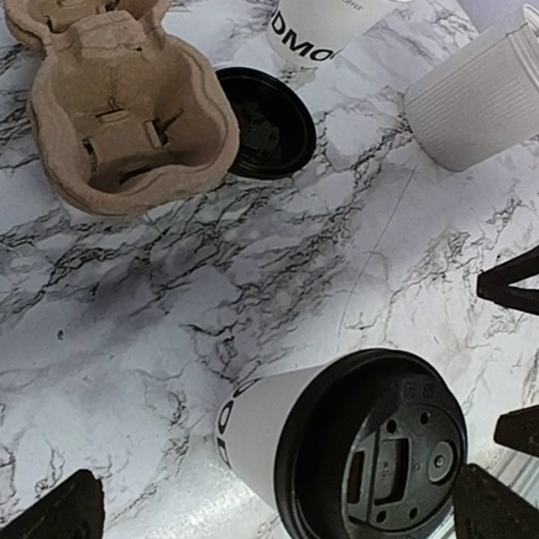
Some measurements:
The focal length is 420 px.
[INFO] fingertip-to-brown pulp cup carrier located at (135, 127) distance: 0.22 m
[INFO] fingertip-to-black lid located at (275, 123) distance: 0.26 m
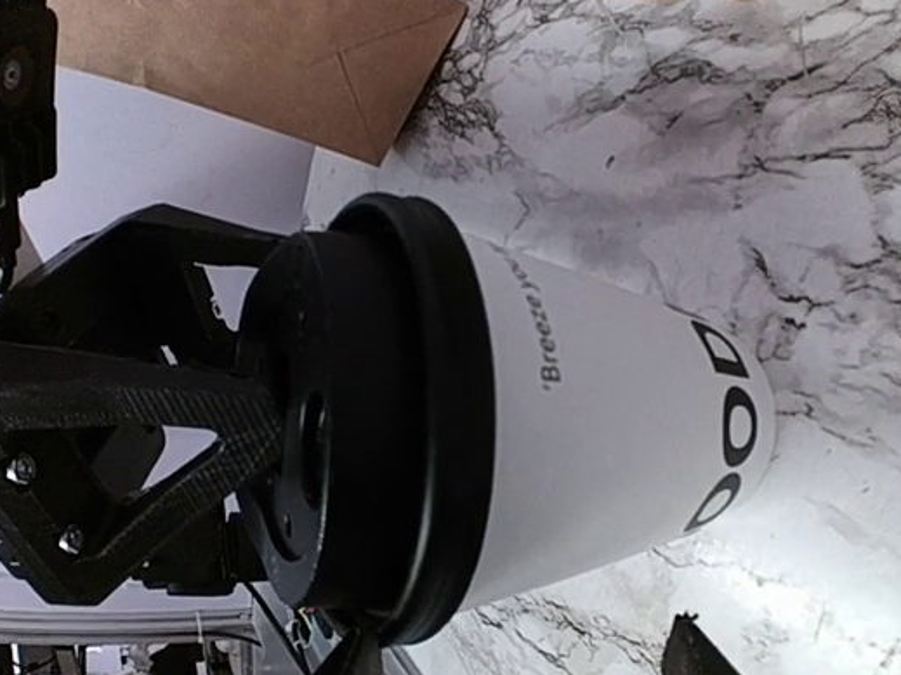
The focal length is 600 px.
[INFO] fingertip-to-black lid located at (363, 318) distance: 0.06 m
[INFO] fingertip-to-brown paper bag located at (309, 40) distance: 0.33 m
